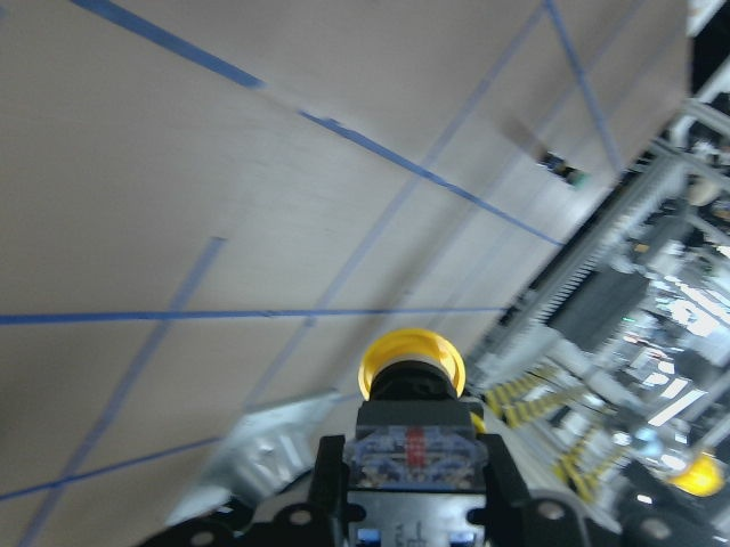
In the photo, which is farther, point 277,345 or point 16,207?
point 277,345

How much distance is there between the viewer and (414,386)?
0.168 metres

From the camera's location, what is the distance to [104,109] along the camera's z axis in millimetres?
358

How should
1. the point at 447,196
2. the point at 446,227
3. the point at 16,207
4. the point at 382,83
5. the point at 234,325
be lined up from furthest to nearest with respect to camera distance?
the point at 446,227 → the point at 447,196 → the point at 234,325 → the point at 382,83 → the point at 16,207

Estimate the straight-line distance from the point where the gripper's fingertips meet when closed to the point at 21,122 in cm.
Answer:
32.1

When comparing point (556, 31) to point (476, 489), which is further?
point (556, 31)

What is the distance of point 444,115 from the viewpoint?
2.134 ft

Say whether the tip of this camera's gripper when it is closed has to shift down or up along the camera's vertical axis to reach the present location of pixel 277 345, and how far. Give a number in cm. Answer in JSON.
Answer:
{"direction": "down", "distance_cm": 4.2}

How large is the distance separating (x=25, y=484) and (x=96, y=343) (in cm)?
19.9

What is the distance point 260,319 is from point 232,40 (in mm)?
368

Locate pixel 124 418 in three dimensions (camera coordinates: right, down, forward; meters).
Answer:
(-0.278, 0.164, 0.605)

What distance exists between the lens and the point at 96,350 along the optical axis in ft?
1.667

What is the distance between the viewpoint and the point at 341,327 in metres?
0.831

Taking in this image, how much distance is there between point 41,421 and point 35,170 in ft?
0.941

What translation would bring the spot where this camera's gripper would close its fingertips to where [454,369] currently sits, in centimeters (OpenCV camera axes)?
(2.0, -2.2, 3.9)

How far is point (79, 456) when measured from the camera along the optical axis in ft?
1.952

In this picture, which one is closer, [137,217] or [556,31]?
[137,217]

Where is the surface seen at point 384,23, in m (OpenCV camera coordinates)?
(0.015, -0.231, 0.483)

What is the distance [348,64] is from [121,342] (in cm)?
34.8

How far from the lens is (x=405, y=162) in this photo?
2.161 feet

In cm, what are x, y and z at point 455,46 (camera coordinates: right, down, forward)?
(9.5, -25.0, 57.5)

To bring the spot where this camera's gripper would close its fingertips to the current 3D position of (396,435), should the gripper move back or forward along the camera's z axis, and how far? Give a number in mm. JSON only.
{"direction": "back", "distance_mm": 21}

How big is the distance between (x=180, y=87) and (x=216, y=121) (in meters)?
0.045

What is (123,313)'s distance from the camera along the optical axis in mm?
503

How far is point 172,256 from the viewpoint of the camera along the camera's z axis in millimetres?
497

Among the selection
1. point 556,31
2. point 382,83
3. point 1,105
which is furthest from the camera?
point 556,31

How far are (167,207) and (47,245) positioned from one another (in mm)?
95
